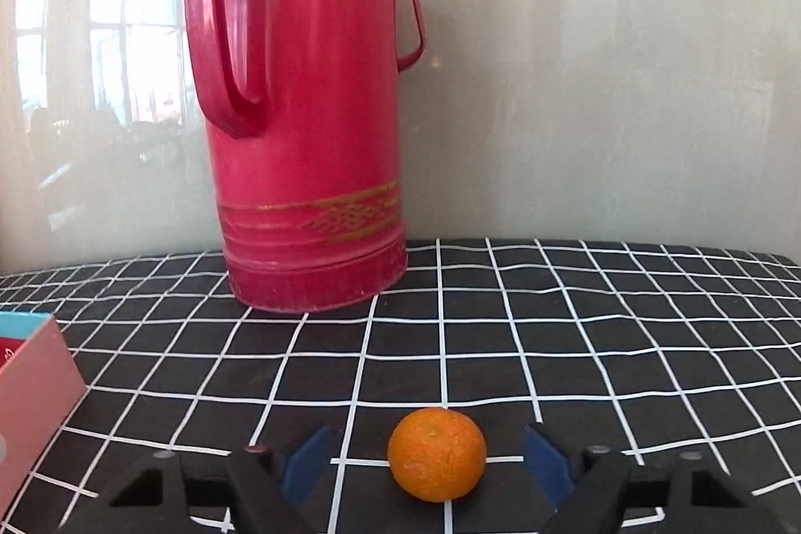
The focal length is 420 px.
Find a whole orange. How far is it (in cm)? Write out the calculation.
Location: (437, 450)
Opposite edges: (388, 455), (486, 455)
Size in pixels = 486 - 388 = 98 px
Real size ≈ 3.8 cm
Distance from the camera = focal length × real size / size in pixels = 420 × 3.8 / 98 = 16.3 cm
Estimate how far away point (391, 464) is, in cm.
15.9
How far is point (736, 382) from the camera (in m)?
0.215
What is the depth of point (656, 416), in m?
0.198
